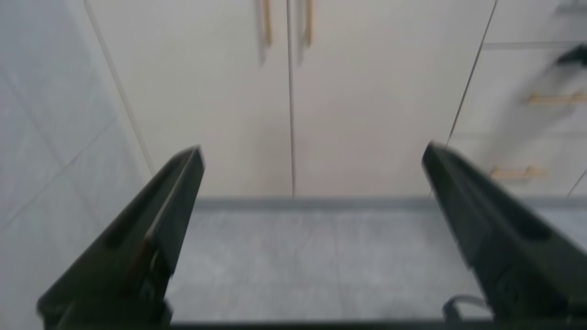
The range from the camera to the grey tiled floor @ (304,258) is 34.5 inches.
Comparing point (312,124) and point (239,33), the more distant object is point (312,124).
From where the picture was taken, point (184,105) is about 28.5 inches away.
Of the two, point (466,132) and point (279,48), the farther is point (466,132).
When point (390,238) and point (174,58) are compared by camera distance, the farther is point (390,238).
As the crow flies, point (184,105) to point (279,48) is 10.7 inches.
